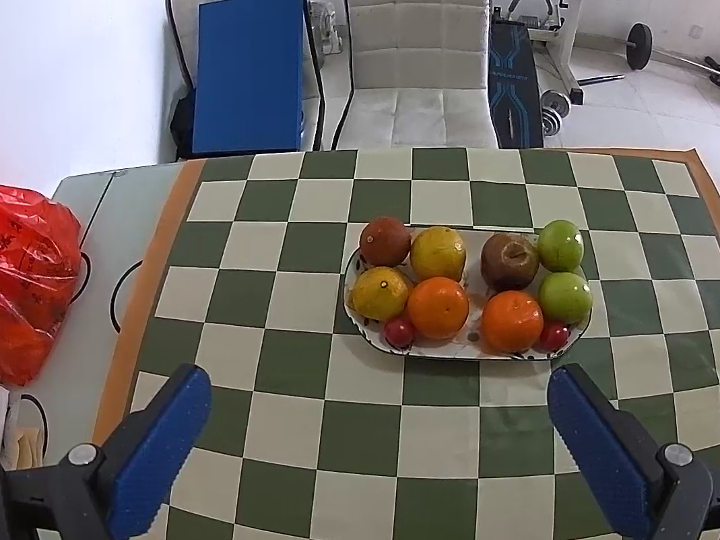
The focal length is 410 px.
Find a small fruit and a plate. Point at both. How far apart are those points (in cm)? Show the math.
Small fruit: at (438, 306), depth: about 39.1 cm
Plate: at (465, 346), depth: about 41.2 cm
Difference across the image: about 5.6 cm
Depth difference = 41.2 - 39.1 = 2.1 cm
Total distance = sqrt(difference across the image^2 + depth difference^2) = sqrt(5.6^2 + 2.1^2) = 6.0 cm
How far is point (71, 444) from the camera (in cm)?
37.3
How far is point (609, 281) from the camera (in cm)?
45.1
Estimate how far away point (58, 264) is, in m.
0.451
